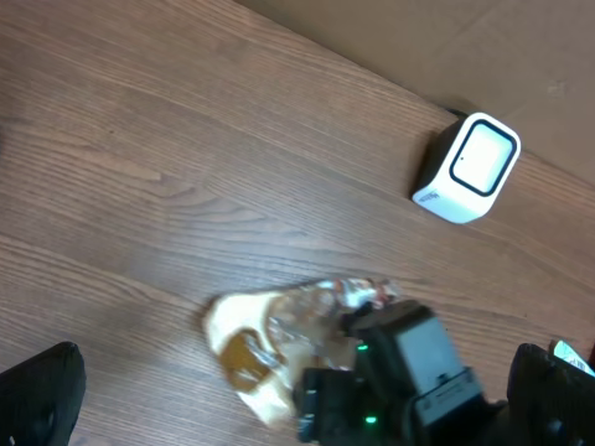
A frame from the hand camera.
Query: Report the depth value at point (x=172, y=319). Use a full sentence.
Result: The z-distance from the camera to point (x=172, y=319) is 44.0 cm.
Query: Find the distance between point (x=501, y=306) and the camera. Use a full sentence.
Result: Point (x=501, y=306) appears at a camera distance of 57.9 cm.
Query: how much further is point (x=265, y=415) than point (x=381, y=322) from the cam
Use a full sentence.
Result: In this image, point (x=265, y=415) is behind point (x=381, y=322) by roughly 17.1 cm.
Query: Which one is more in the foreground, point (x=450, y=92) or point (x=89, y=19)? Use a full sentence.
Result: Between point (x=450, y=92) and point (x=89, y=19), the one that comes first in depth is point (x=89, y=19).
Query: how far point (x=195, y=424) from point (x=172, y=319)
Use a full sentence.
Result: From point (x=195, y=424) to point (x=172, y=319) it is 11.5 cm.
